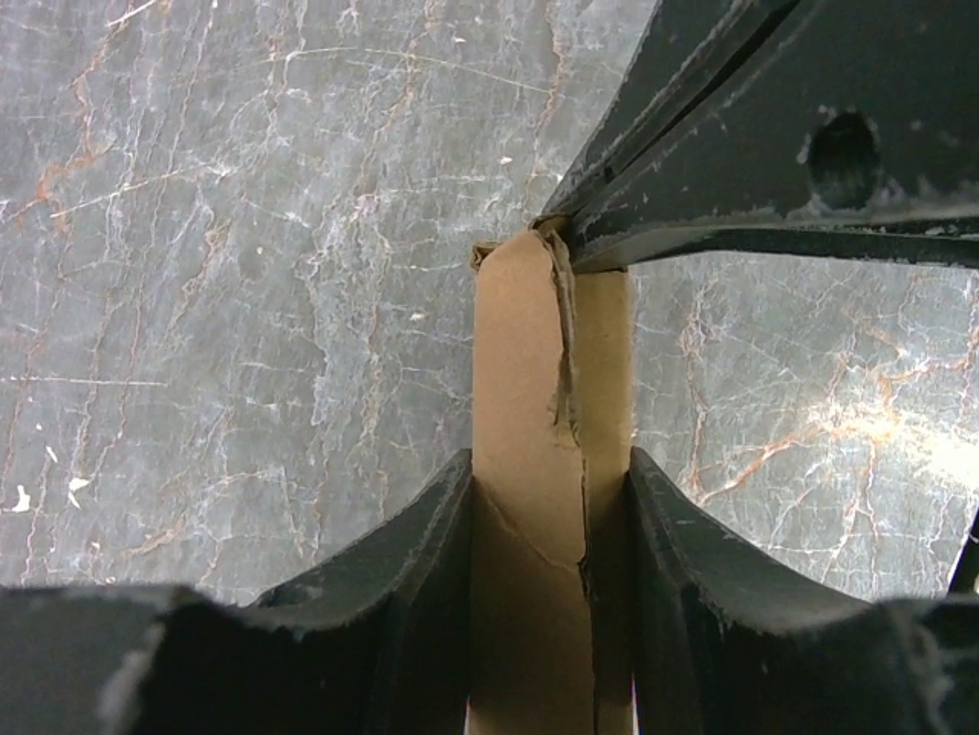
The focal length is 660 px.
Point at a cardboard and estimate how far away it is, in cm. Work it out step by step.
Location: (552, 317)
Edge pixels: (476, 480), (621, 480)
Apparent size = 621 - 476 = 145 px
Actual size: about 2.6 cm
Depth = focal length * actual size / apparent size = 660 * 2.6 / 145 = 11.8 cm
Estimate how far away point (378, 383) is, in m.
0.265
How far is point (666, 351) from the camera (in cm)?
25.6
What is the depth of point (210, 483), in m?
0.267
